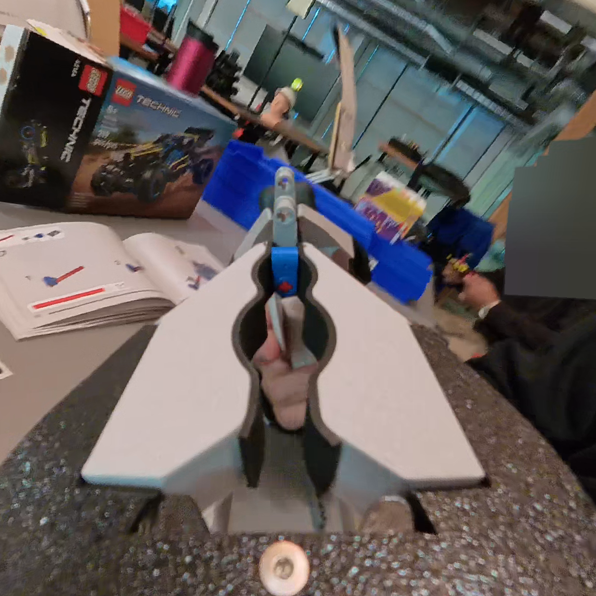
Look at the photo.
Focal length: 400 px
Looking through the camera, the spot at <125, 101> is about 0.357 m away.
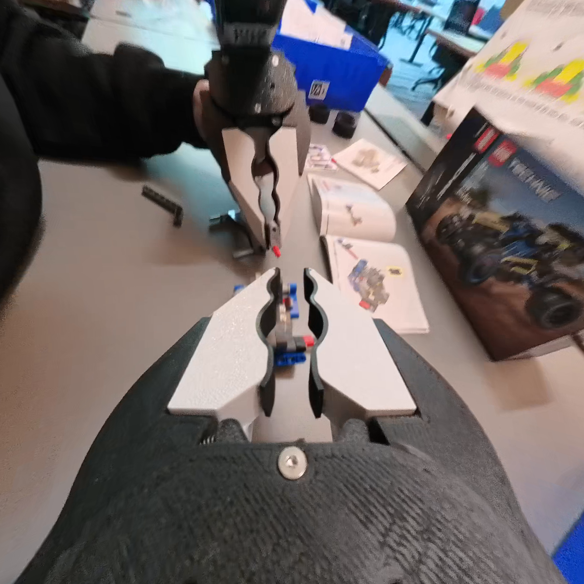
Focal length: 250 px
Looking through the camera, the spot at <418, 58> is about 4.806 m away.
